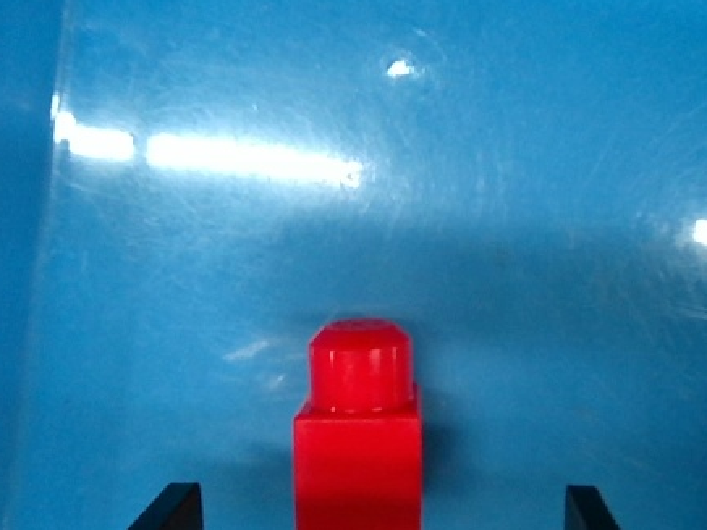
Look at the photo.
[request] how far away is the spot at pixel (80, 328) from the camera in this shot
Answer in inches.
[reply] I'd say 7.3 in.
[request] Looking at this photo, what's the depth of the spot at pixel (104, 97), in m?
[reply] Roughly 0.180 m.
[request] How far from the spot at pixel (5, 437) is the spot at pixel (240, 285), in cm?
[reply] 7.9 cm
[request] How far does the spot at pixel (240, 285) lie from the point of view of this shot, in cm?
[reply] Maybe 18.1 cm.
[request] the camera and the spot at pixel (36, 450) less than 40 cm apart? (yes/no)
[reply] Yes
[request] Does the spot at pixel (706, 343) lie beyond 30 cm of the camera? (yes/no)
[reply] No
